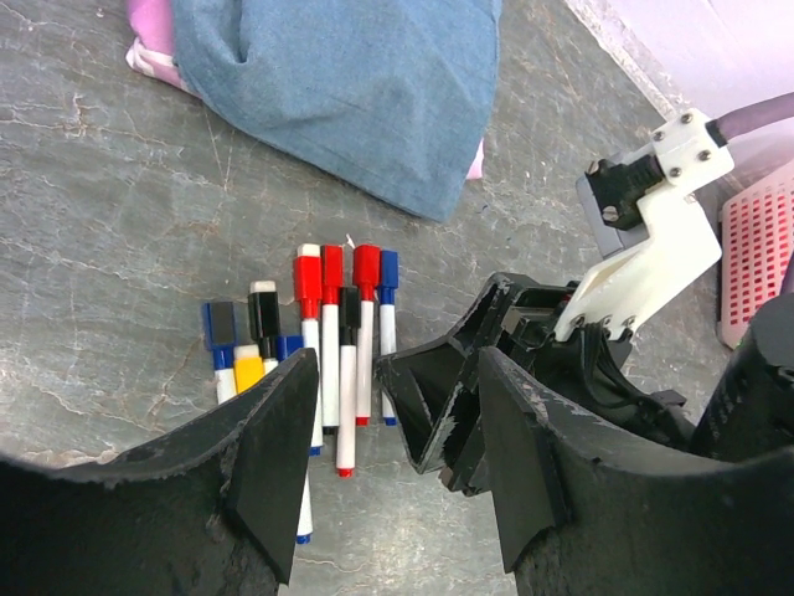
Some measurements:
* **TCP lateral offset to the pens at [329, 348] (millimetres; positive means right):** -39
